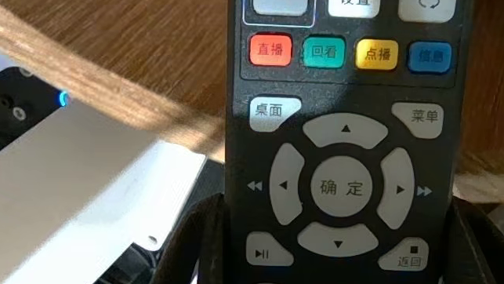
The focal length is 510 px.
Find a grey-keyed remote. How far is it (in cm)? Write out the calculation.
Pixel: (342, 86)
Opposite edges: (225, 203), (445, 213)
Size in pixels = sqrt((445 - 225)^2 + (213 - 203)^2) = 220 px
Physical size: about 4.5 cm
Distance = focal length * physical size / size in pixels = 510 * 4.5 / 220 = 10.4 cm
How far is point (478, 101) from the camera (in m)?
0.160
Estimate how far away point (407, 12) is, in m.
0.095
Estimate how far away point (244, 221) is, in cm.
10.4
